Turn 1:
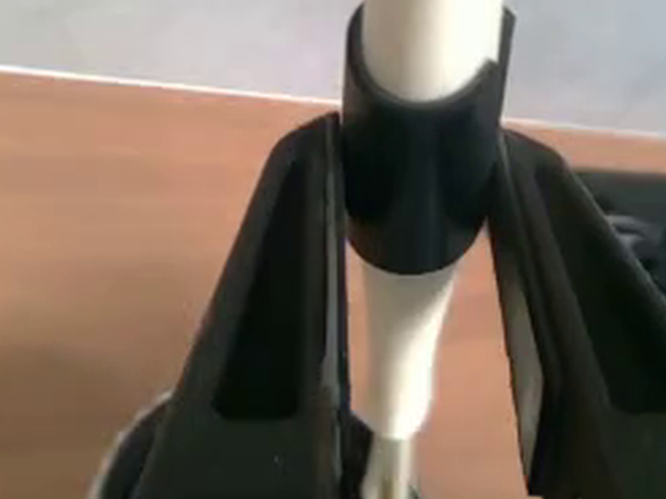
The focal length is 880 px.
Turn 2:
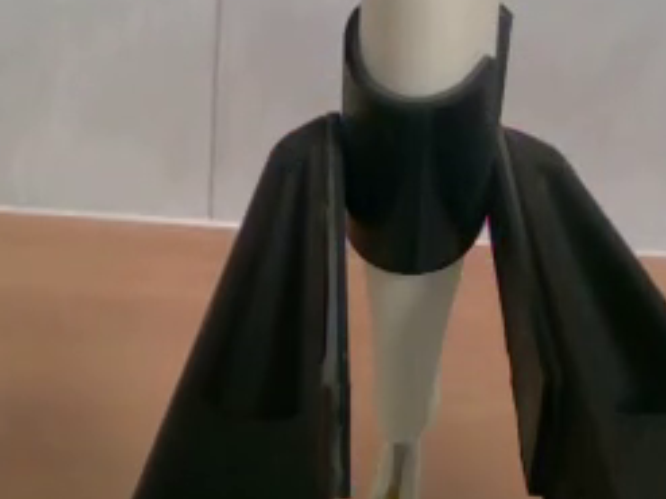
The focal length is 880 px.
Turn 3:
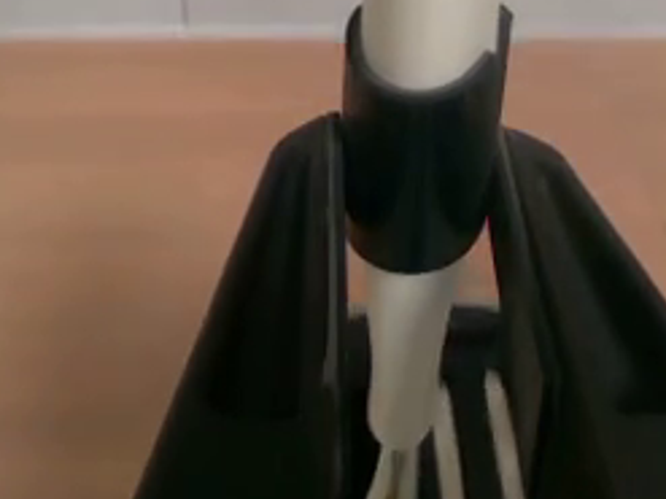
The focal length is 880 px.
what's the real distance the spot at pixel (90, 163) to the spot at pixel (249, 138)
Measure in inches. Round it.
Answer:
4 inches.
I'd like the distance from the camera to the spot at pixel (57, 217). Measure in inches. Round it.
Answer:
20 inches.
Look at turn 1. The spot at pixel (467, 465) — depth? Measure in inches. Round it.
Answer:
26 inches.
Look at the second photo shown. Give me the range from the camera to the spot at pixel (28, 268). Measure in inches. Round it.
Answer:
26 inches.
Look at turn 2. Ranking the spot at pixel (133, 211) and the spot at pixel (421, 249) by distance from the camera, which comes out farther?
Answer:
The spot at pixel (133, 211).
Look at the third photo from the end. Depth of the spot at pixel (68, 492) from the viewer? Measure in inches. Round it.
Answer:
21 inches.
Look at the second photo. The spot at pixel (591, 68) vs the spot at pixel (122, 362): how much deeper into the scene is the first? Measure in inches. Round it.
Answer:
4 inches.
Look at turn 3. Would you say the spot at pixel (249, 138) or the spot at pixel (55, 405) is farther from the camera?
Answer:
The spot at pixel (249, 138).
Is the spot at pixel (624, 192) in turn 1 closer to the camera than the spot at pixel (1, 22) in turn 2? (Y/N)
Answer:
N.
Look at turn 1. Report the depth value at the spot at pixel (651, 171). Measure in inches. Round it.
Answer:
42 inches.
